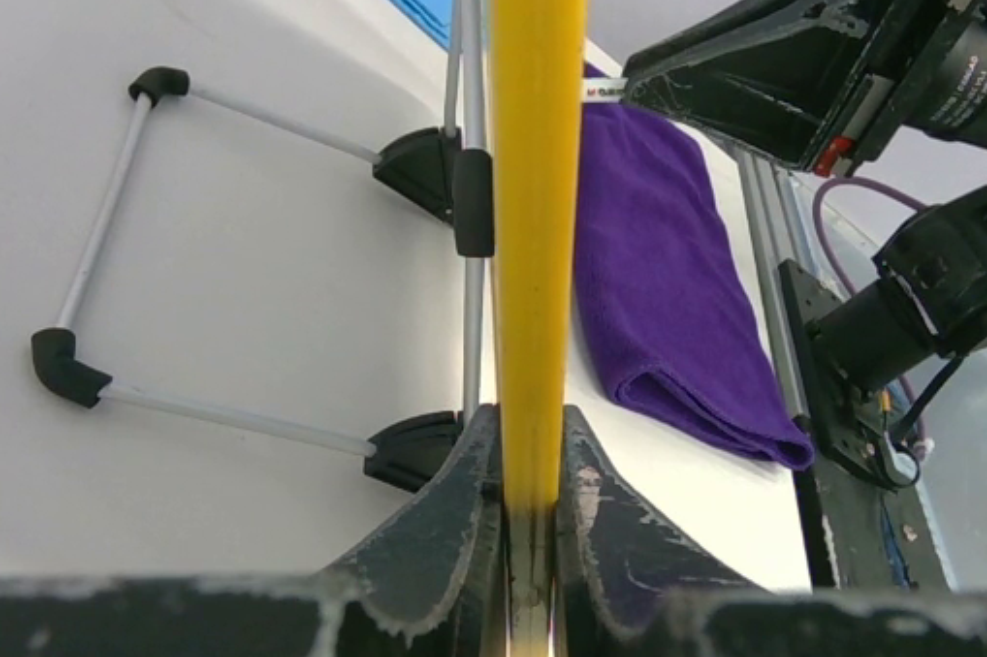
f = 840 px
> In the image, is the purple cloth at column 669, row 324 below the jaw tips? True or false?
False.
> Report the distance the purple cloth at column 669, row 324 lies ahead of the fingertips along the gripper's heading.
I'd say 7.7 in.
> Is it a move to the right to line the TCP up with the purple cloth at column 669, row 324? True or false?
true
